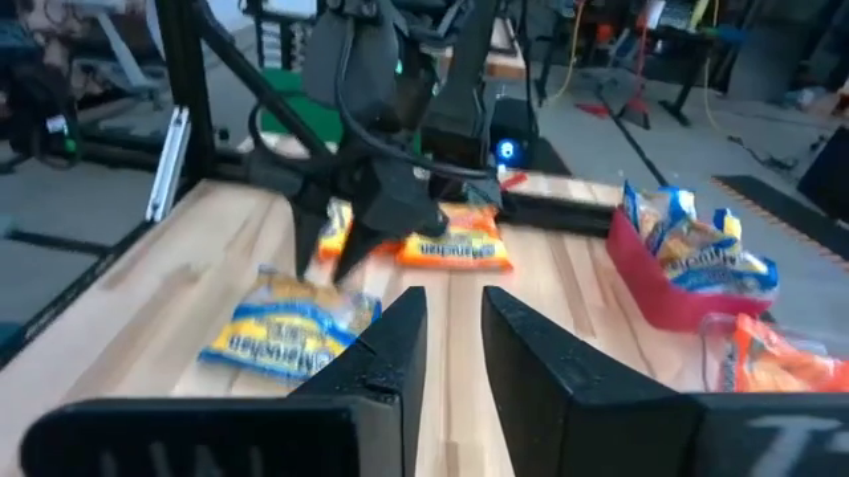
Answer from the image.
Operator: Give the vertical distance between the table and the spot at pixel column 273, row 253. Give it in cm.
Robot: Its height is 0.0cm.
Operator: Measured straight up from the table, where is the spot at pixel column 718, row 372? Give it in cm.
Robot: Its height is 6.1cm.
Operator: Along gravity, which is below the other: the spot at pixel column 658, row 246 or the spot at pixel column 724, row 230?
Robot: It's the spot at pixel column 658, row 246.
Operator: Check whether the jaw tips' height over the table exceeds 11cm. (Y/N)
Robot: Y
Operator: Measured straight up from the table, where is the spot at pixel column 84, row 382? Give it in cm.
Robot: It's 0.0cm up.
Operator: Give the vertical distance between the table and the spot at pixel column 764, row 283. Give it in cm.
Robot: Its height is 9.5cm.
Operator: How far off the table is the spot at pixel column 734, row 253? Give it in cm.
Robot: It's 10.1cm up.
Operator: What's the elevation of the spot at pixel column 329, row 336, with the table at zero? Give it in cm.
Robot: It's 2.9cm up.
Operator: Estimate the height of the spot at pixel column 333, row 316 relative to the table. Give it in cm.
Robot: It's 3.0cm up.
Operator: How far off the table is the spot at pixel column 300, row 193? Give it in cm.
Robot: Its height is 16.1cm.
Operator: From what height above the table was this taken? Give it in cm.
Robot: It's 33.8cm up.
